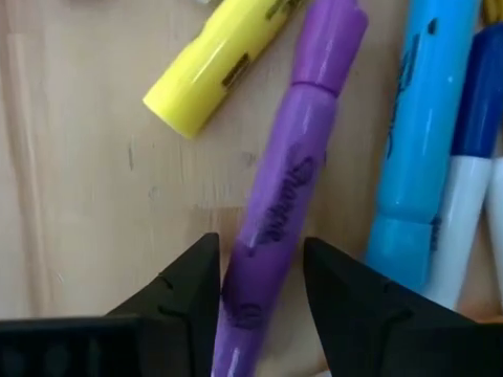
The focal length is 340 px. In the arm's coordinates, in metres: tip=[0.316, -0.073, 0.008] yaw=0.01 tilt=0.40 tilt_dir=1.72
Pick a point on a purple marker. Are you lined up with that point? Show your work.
Purple marker: at (279, 199)
Where the gripper would land: (265, 250)
Gap right in the image ≈ 0.003 m
Gap up in the image ≈ 0.017 m
Image right, in the arm's axes = (cos(yaw), sin(yaw)) = (cos(0.01), sin(0.01)) = (1.000, 0.010)
Image up, in the arm's axes = (-sin(yaw), cos(yaw)) = (-0.010, 1.000)
Move = gap right × image right + gap up × image up = 0.003 × (1.000, 0.010) + 0.017 × (-0.010, 1.000) = (0.003, 0.017) m
Goal = tip + move = (0.316, -0.073) + (0.003, 0.017) = (0.319, -0.056) m
Length of the move = √(0.003² + 0.017²) = 0.017 m
Lined up (within 0.02 m)? 0.017 < 0.02, so yes
